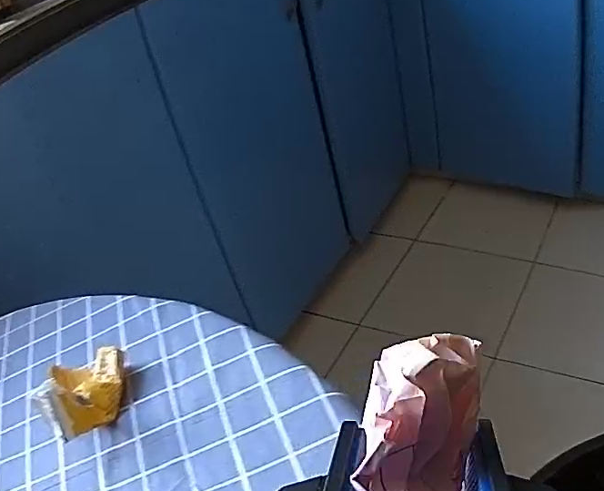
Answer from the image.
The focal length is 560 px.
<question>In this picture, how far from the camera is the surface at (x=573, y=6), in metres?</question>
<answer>1.008</answer>
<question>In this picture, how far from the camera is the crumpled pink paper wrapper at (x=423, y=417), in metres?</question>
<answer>0.091</answer>
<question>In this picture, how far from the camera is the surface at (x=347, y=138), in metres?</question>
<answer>1.214</answer>
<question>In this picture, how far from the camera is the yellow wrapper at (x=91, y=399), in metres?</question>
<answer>0.309</answer>
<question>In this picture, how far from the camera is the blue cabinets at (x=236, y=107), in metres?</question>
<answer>0.914</answer>
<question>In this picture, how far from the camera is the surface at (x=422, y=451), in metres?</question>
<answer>0.092</answer>
